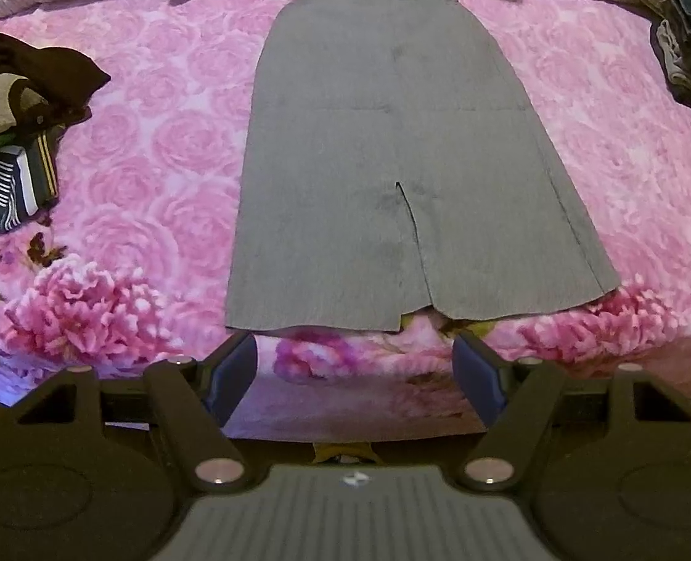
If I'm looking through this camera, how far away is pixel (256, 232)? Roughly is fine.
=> Approx. 0.54 m.
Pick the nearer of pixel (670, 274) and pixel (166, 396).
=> Pixel (166, 396).
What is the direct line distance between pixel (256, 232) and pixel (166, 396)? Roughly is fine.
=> Approx. 0.46 m.
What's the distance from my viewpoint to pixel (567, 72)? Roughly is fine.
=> Approx. 0.71 m.
